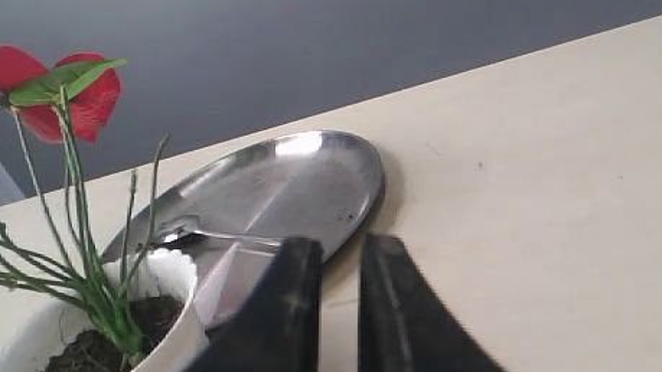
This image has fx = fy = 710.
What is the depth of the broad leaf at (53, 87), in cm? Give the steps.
True span ≈ 7.6 cm
Endpoints: (14, 106), (113, 59)
Span in pixels = √((113 − 14)² + (106 − 59)²) = 110 px
Depth = focal length × true span ÷ span in pixels = 710 × 7.6 ÷ 110 = 49.1 cm
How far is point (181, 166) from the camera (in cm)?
76.8
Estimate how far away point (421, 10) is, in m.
0.988
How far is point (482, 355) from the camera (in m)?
0.082
